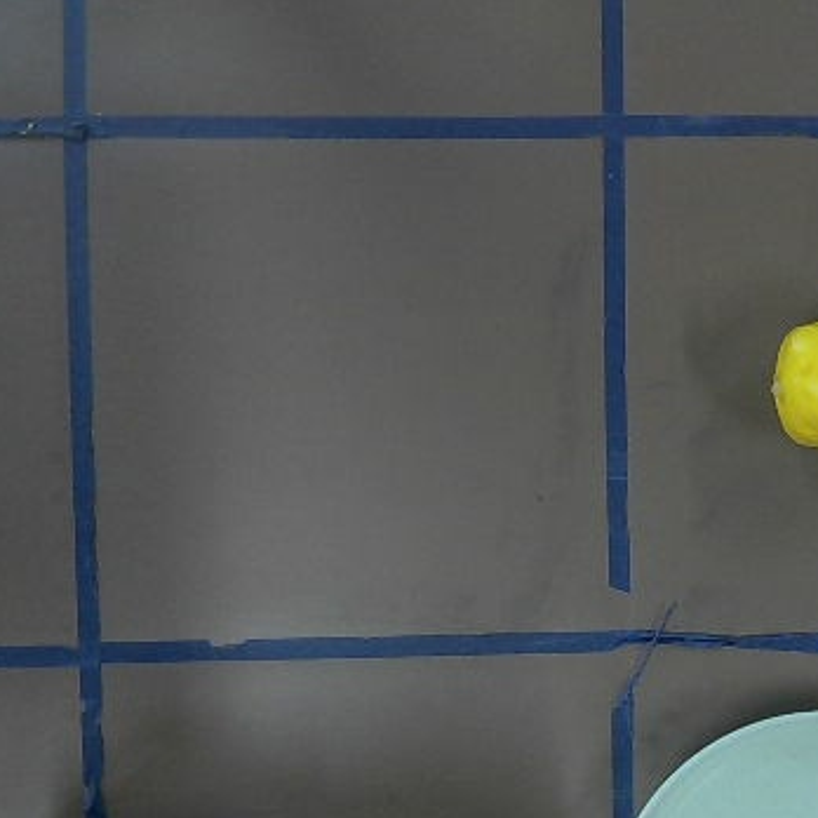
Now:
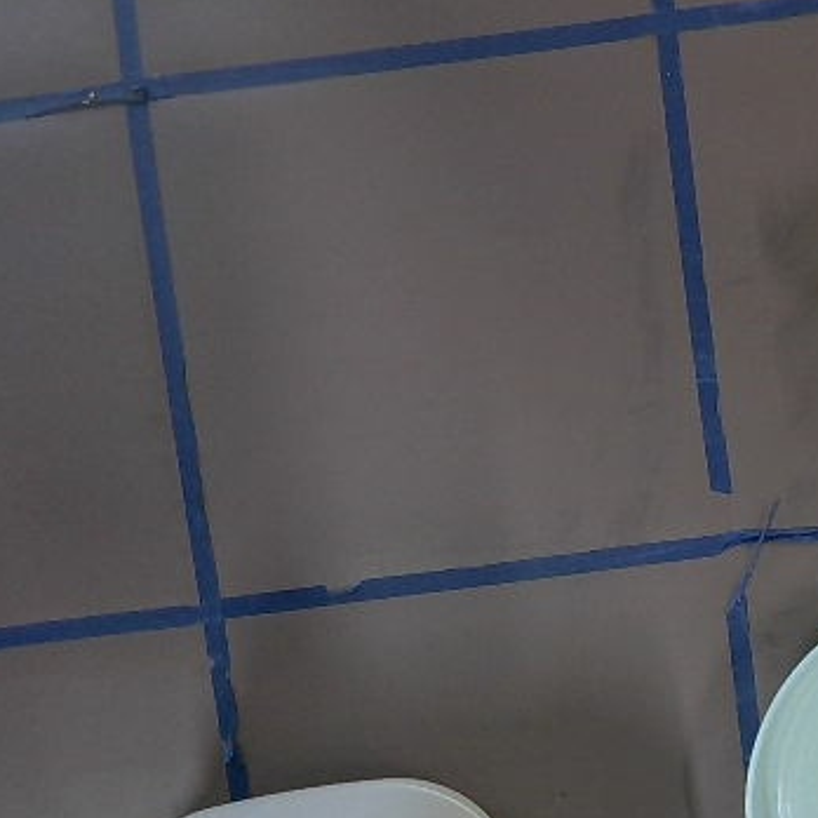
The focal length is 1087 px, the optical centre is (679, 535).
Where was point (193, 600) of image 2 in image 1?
[72, 641]
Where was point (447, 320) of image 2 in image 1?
[364, 390]
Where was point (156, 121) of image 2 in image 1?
[93, 159]
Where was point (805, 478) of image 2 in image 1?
[703, 584]
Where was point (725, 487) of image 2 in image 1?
[623, 585]
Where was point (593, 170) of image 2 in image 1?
[526, 260]
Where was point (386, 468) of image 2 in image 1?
[285, 530]
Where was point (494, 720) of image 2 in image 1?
[366, 794]
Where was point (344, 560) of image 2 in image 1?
[231, 617]
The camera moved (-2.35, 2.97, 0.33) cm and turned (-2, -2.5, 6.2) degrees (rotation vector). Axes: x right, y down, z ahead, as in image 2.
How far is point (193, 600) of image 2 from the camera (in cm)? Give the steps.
Match in image 1: (72, 641)
Lens distortion: small
Corrected for the turn = (72, 641) rotated by (2, 2.5, -6.2) degrees = (147, 662)
Shift in y = 662 - 600 = 62 px
Pixels from centre = 662 - 535 = 127 px
Depth = (focal length * move down - pixels from centre * move ahead) / shift = (1087 * 2.97 - 127 * 0.33) / 62 = (3228.39 - 41.91) / 62 = 3186.48 / 62 = 51.4 cm
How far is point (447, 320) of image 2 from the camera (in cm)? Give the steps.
Match in image 1: (364, 390)
Lens distortion: small
Corrected for the turn = (364, 390) rotated by (2, 2.5, -6.2) degrees = (398, 385)
Shift in y = 385 - 320 = 65 px
Pixels from centre = 385 - 535 = -150 px
Depth = (focal length * move down - pixels from centre * move ahead) / shift = (1087 * 2.97 - (-150) * 0.33) / 65 = (3228.39 - (-49.5)) / 65 = 3277.89 / 65 = 50.4 cm
